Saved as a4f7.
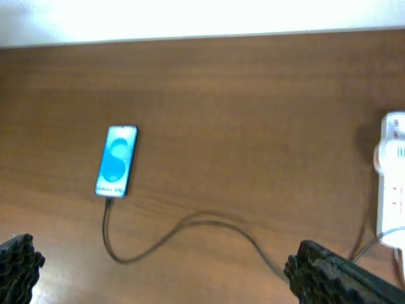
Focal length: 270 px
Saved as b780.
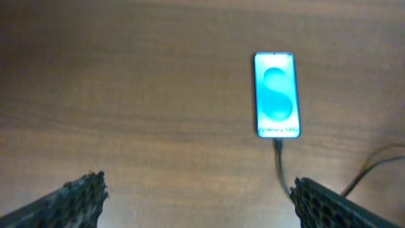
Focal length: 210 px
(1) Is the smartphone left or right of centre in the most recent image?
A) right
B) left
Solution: A)
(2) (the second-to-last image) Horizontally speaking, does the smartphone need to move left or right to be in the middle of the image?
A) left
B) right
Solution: B)
